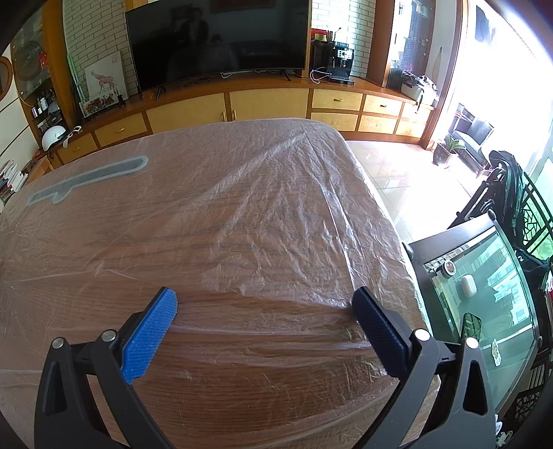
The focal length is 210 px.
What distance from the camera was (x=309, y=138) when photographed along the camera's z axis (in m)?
0.204

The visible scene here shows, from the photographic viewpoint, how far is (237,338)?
98mm

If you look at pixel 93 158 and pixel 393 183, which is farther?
pixel 393 183

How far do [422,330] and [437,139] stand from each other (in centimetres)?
249.5

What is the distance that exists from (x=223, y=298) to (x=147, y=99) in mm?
1663

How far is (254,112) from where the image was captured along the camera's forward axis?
129.0 centimetres

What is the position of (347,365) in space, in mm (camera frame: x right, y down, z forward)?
(41, 68, 88)

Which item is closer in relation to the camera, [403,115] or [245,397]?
[245,397]

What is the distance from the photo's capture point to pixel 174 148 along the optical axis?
198 mm

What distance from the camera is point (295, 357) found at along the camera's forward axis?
0.092 m

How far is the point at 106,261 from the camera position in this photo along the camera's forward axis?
122 mm

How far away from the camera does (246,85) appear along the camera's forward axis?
1.124 meters

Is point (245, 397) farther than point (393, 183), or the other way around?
point (393, 183)

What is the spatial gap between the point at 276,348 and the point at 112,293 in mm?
109

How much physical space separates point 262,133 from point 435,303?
0.428 meters

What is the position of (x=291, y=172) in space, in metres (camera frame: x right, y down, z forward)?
(0.020, -0.050, 0.170)

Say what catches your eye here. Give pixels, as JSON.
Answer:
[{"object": "glass-topped low table", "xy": [484, 304]}]

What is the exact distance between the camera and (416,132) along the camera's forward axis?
1594mm
